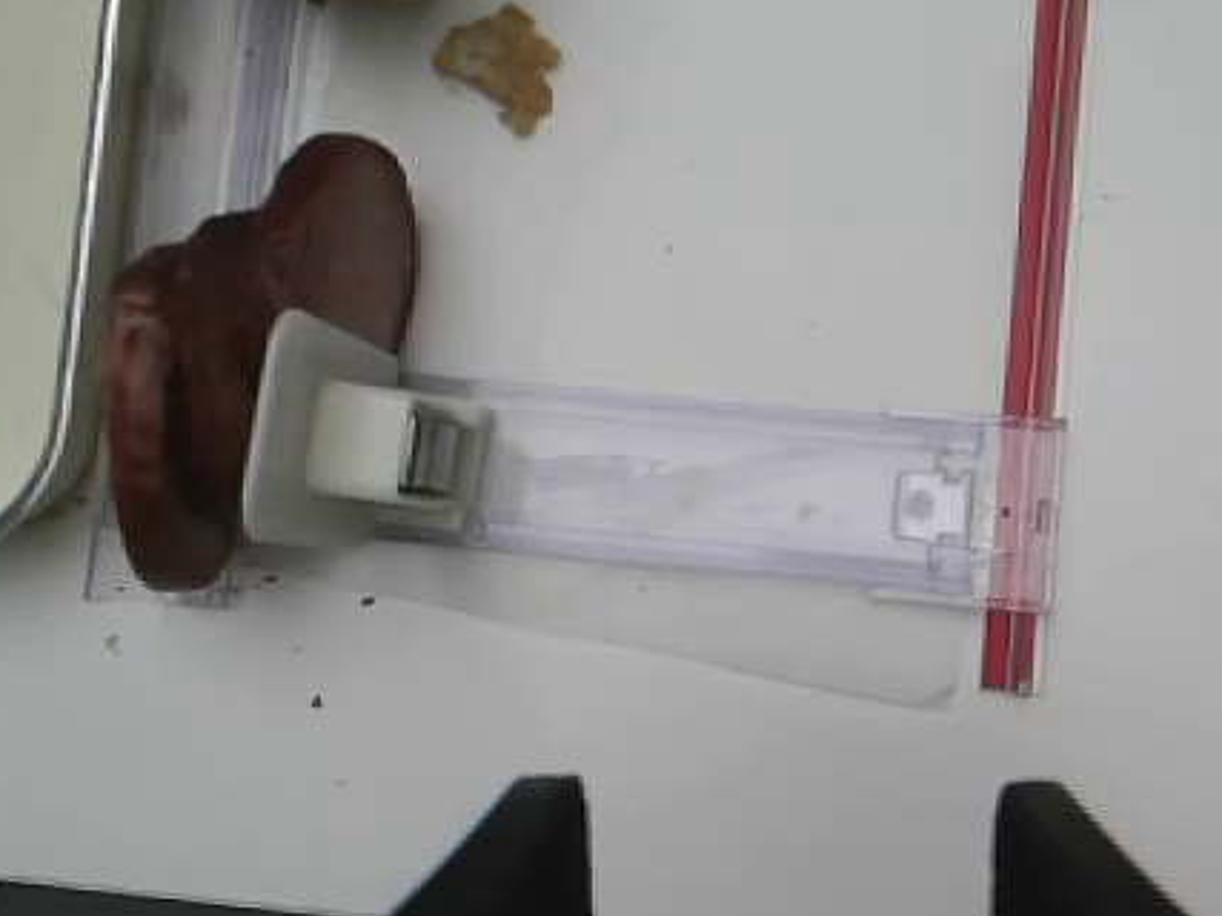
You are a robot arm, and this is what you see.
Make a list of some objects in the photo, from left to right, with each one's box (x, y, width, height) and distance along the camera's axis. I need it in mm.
- brown sausage: [106, 137, 312, 453]; 244 mm
- white plastic clip: [243, 309, 244, 241]; 240 mm
- brown food crumb: [432, 3, 132, 134]; 290 mm

